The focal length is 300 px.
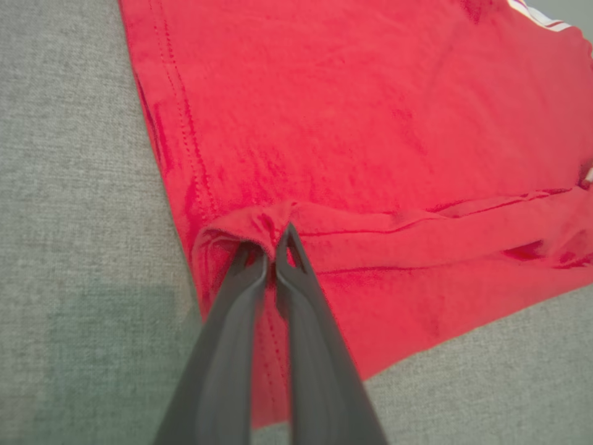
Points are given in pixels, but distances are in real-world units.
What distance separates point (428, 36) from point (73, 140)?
209 mm

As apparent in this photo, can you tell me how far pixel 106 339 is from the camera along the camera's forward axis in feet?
0.301

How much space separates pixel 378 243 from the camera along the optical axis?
0.453ft

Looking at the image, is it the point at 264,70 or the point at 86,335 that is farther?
the point at 264,70

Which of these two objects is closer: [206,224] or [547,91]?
[206,224]

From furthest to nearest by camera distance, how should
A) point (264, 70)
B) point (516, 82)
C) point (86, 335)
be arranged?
point (516, 82) > point (264, 70) > point (86, 335)

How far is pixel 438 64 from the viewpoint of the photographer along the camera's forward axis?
0.635 feet

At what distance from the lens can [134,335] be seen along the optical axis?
0.095 m

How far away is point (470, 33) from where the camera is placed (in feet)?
0.716

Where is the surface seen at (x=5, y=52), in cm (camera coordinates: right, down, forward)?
(-10.7, -6.3, 9.5)

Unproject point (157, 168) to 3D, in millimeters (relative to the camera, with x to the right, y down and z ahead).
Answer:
(-52, -20, 110)

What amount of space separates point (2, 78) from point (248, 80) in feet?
0.313

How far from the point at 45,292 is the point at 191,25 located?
125 mm

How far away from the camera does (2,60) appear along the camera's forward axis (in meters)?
0.094

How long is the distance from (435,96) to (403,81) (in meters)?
0.025

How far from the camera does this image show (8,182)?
0.288 ft

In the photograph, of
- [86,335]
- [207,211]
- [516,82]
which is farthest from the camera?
[516,82]

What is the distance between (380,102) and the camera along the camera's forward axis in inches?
6.55

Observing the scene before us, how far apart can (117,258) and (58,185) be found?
32 mm

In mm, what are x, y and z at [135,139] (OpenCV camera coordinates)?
(-61, -31, 108)

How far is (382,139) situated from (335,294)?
0.277 ft

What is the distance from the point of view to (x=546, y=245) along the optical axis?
0.188m

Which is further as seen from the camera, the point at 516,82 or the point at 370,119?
the point at 516,82
